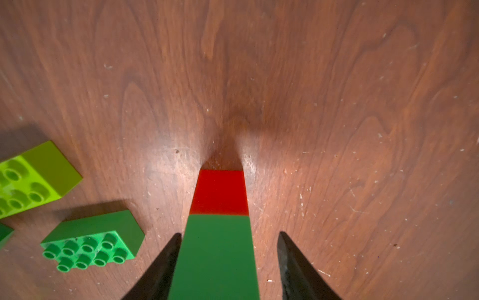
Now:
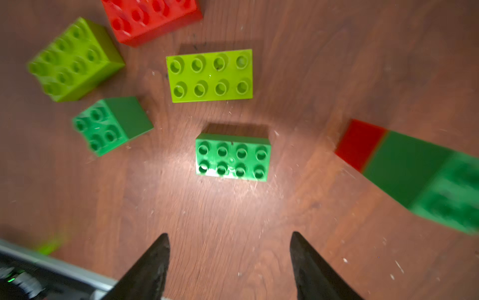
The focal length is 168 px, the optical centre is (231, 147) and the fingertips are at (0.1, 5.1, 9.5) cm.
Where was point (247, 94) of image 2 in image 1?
[53, 194]
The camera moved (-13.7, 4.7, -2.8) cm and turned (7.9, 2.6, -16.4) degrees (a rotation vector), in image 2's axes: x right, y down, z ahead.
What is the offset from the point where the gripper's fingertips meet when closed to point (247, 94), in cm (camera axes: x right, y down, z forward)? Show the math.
In image 1: (53, 194)
Lens distortion: small
With the camera's turn undone = (53, 194) rotated by (-7.9, -2.6, 16.4) degrees = (20, 164)
Disparity in x = 20 - 247 = -227 px
Pixels from centre = 20 - 231 = -211 px
Depth = (focal length * move right - pixels from centre * move ahead) / disparity = (168 * (-13.7) - (-211) * (-2.8)) / (-227) = (-2301.6 - 590.8) / (-227) = -2892.4 / (-227) = 12.7 cm
Right of the camera: about 1.2 cm
Down from the camera: about -3.7 cm
Offset = (right, down, depth) - fingertips = (1.2, -3.7, 12.7) - (0.1, 5.1, 9.5) = (1.1, -8.8, 3.2) cm
Between the fingers? no
